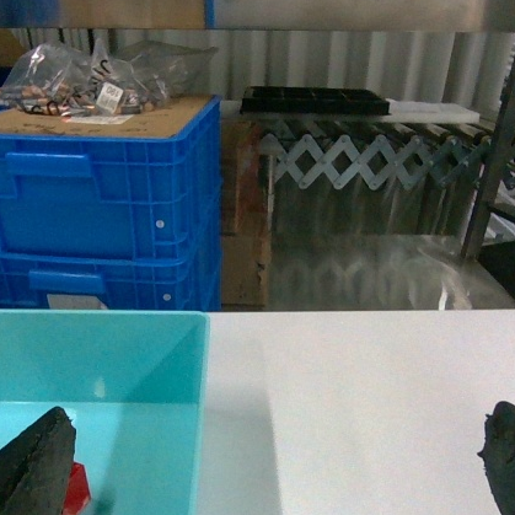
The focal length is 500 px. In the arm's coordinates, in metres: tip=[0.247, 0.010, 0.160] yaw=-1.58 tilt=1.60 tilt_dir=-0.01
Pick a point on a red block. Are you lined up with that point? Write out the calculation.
Red block: pixel (78, 494)
Going straight down, the gripper lands: below the image
Error right in the image ≈ -0.122 m
Error up in the image ≈ 0.172 m
Image right, in the arm's axes = (cos(yaw), sin(yaw)) = (cos(-1.58), sin(-1.58)) = (-0.009, -1.000)
Image up, in the arm's axes = (-sin(yaw), cos(yaw)) = (1.000, -0.009)
Move = error right × image right + error up × image up = -0.122 × (-0.009, -1.000) + 0.172 × (1.000, -0.009) = (0.173, 0.120) m
Goal = tip + move = (0.247, 0.010) + (0.173, 0.120) = (0.420, 0.130) m
Distance to move = √(0.173² + 0.120²) = 0.211 m
Lined up (within 0.02 m)? 0.211 ≥ 0.02, so no
